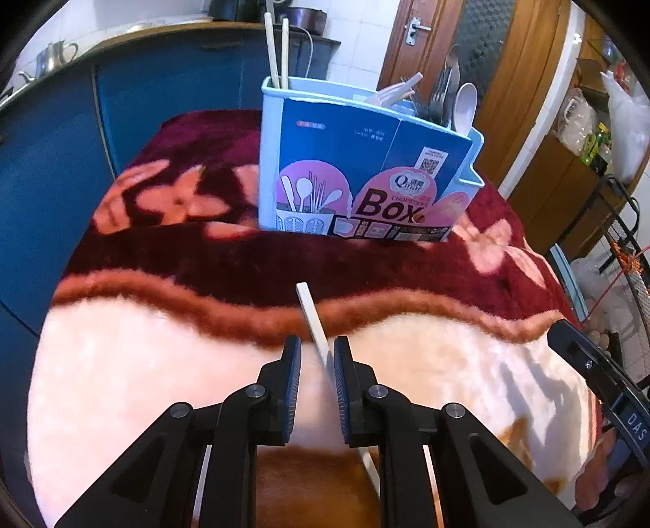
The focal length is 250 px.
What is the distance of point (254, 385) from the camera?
82mm

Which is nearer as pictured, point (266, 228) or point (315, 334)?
point (315, 334)

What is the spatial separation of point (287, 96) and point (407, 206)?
0.116m

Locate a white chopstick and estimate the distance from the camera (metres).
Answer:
[311, 317], 0.147 metres

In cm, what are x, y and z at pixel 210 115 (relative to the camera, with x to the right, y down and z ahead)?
(-18.9, -27.9, 33.7)

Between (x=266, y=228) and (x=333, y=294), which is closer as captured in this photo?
(x=333, y=294)

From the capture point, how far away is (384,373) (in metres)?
0.137

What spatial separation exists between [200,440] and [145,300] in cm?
11.3

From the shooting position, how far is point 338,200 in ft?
0.554

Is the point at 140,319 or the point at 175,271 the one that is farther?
the point at 175,271

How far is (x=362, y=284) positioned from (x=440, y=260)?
86 mm

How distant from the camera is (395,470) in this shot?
0.151 ft

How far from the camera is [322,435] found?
11.2 cm

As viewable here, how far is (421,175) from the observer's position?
14.9 centimetres

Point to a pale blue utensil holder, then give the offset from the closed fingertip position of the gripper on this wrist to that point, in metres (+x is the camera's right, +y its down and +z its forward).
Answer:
(268, 154), offset (-0.032, -0.113, 0.014)

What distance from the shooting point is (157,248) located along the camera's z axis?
0.164m

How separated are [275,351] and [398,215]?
0.134 metres

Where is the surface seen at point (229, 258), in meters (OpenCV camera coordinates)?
(-0.064, -0.014, 0.169)

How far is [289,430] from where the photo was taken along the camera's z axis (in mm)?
71
